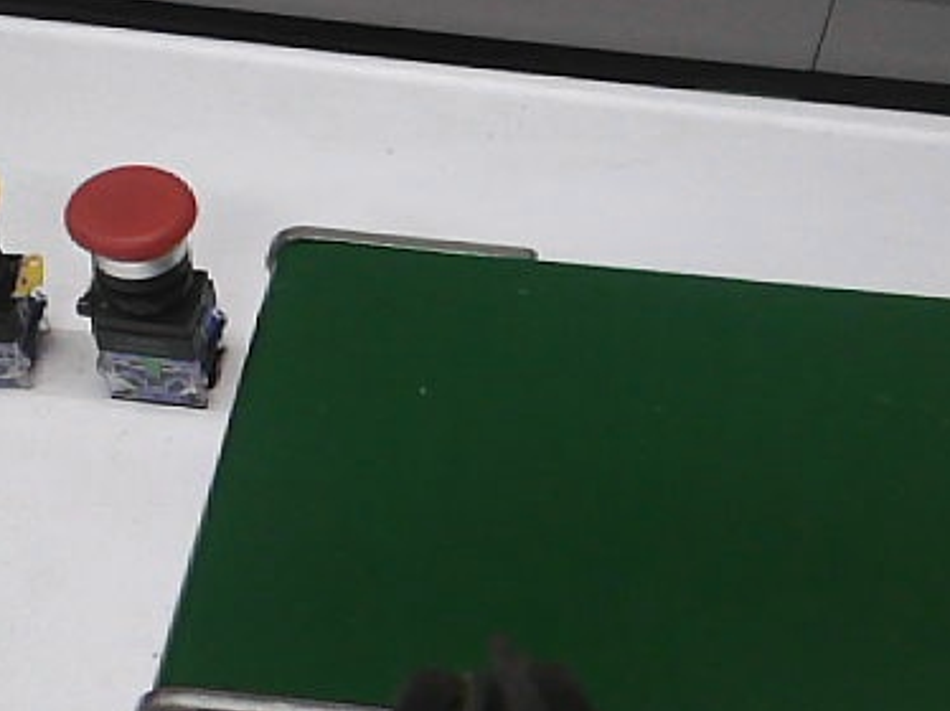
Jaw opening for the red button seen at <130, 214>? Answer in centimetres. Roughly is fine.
approximately 4 centimetres

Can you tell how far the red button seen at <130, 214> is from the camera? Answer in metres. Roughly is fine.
approximately 0.37 metres

